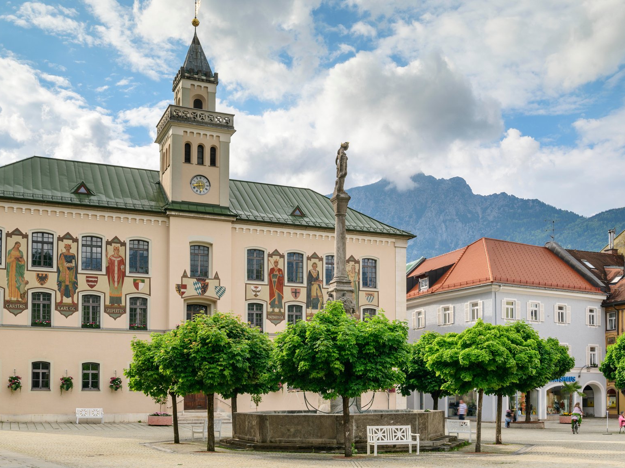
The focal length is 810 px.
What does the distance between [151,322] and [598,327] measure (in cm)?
3198

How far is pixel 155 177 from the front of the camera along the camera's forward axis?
153 feet

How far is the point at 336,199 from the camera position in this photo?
28.1 m

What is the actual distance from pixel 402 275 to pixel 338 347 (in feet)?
88.2

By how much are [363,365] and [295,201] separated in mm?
27945

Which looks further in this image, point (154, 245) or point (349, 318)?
point (154, 245)

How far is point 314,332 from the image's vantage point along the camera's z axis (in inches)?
856

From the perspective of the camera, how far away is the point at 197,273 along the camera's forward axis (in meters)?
43.2

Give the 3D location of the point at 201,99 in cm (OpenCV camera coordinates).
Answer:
(-629, -763, 4622)

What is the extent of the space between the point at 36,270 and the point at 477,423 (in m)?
24.1

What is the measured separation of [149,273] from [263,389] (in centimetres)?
1863

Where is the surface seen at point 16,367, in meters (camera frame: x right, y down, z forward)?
(-13.88, 6.28, 38.73)

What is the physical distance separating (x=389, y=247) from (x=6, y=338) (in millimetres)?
21510

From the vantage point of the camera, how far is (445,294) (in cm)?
5566

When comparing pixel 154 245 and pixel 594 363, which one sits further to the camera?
pixel 594 363

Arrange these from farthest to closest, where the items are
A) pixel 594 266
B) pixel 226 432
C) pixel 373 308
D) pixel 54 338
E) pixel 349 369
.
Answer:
pixel 594 266 → pixel 373 308 → pixel 54 338 → pixel 226 432 → pixel 349 369

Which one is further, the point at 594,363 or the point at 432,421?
the point at 594,363

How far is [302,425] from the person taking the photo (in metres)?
23.4

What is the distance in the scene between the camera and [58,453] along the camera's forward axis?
2184cm

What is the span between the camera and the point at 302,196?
163 feet

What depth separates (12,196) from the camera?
40.0m

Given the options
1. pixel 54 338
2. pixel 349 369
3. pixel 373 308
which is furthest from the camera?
pixel 373 308

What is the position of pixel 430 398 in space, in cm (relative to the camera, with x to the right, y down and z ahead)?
(809, 1131, 5542)
